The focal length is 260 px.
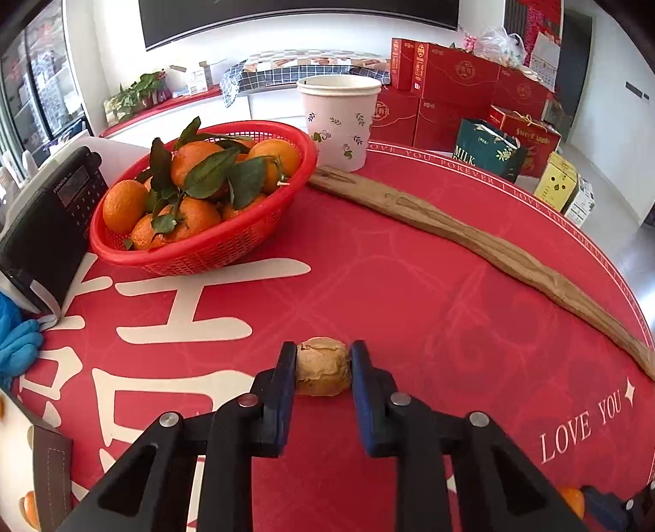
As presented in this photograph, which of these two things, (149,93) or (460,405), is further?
(149,93)

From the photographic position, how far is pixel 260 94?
3.759 ft

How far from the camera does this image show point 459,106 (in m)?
0.956

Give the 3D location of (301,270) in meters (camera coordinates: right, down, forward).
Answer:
(-0.016, 0.003, 0.160)

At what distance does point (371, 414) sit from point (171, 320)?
129 mm

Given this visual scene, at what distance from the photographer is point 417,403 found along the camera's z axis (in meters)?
0.071

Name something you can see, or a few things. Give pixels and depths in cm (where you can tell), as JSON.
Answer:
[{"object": "cup", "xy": [340, 121], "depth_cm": 18.9}, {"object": "back scratcher", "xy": [479, 241], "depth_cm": 16.7}, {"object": "radio", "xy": [42, 232]}]

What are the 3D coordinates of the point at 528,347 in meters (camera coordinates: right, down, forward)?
(0.126, 0.048, 0.122)

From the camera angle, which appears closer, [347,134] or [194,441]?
[194,441]

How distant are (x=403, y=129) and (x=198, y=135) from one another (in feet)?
3.948

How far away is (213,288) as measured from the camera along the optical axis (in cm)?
15.3

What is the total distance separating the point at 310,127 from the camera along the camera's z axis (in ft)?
0.673

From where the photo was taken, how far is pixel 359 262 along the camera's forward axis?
165mm

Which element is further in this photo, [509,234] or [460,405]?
[509,234]

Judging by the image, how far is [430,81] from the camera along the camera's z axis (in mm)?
887

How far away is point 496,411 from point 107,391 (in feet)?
0.738

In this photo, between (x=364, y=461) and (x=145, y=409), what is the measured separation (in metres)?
0.117

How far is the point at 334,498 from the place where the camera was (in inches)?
3.18
